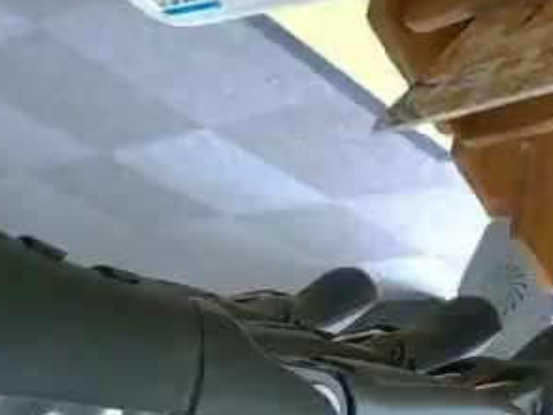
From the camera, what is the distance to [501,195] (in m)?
0.180

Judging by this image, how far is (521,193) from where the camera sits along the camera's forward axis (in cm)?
18.5

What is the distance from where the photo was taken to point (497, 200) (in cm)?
17.9

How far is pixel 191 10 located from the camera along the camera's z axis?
244mm

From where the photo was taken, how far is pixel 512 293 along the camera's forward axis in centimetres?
121.4
